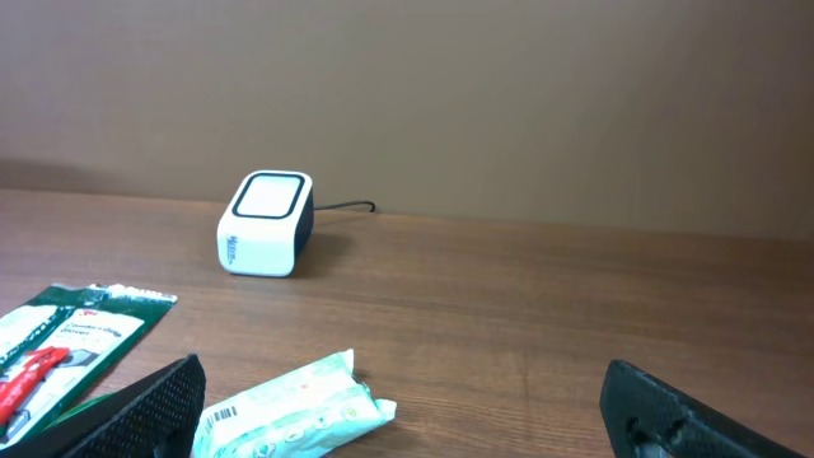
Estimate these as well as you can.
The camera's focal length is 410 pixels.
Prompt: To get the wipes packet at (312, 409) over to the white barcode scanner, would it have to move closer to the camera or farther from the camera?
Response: farther

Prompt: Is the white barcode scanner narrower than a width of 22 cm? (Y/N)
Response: Y

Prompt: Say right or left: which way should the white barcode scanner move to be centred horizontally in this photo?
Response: right

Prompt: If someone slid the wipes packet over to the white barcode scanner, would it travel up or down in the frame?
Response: up

